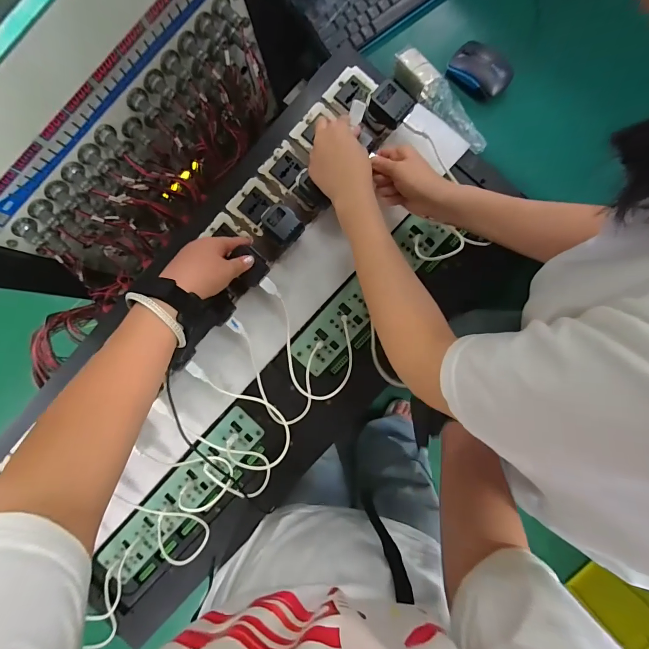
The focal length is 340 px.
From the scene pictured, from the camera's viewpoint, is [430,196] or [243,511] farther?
[243,511]

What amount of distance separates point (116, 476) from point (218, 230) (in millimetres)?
338

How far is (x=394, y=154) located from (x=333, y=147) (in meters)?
0.09

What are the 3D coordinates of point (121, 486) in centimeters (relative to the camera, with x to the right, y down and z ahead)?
(-30.1, 24.0, 51.3)

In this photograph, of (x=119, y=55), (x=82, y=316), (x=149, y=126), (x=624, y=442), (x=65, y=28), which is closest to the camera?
(x=624, y=442)

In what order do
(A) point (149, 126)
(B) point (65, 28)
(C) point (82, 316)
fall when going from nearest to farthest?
(B) point (65, 28) → (A) point (149, 126) → (C) point (82, 316)

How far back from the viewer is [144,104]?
18.16 inches

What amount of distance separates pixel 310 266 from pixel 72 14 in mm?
340

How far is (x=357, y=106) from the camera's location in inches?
14.92

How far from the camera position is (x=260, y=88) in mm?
538

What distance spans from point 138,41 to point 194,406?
1.553 feet

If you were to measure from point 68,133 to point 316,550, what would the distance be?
0.59m

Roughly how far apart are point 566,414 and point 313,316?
367 millimetres

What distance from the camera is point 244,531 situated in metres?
0.52

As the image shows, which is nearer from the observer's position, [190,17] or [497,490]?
[497,490]

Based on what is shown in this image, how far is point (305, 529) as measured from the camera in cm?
46.8

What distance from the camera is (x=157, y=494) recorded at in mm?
520

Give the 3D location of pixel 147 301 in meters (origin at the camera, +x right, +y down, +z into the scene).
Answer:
(-0.166, -0.022, 0.321)

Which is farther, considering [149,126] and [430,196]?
[149,126]

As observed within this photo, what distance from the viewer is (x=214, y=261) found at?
1.216 ft

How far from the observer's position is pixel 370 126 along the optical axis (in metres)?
0.48

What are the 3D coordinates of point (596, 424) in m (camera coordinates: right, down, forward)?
(0.108, 0.040, 0.138)

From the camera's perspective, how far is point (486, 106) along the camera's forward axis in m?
0.54
